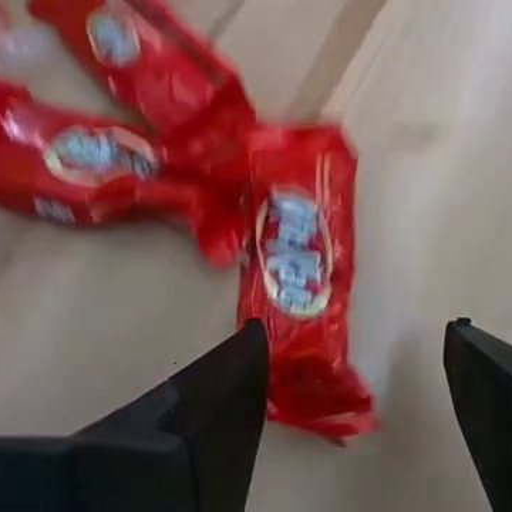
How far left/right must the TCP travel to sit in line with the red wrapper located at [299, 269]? 1.5 centimetres left.
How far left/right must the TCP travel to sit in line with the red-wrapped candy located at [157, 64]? 5.5 centimetres left.
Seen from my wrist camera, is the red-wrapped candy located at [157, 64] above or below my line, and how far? 6.3 centimetres up.
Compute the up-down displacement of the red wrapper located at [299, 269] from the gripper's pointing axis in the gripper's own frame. 1.3 centimetres up.
